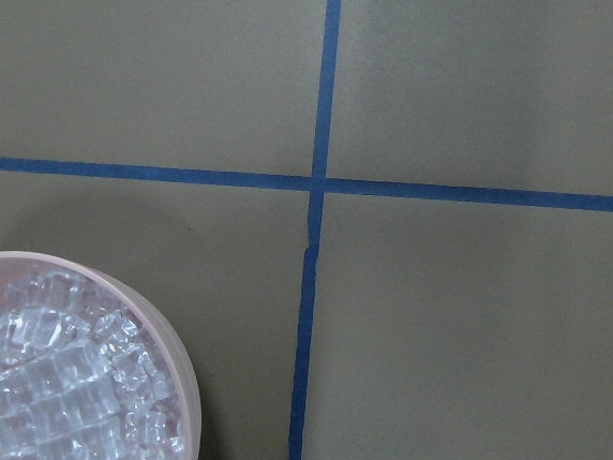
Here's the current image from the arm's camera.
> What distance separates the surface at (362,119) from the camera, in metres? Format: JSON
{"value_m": 0.344}
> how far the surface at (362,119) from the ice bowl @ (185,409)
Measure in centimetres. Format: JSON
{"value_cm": 21.6}
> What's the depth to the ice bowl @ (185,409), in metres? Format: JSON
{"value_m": 0.250}
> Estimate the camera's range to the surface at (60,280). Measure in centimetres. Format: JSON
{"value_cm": 30.3}
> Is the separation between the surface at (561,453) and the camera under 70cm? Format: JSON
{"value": true}
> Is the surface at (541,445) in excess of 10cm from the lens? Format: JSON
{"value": true}
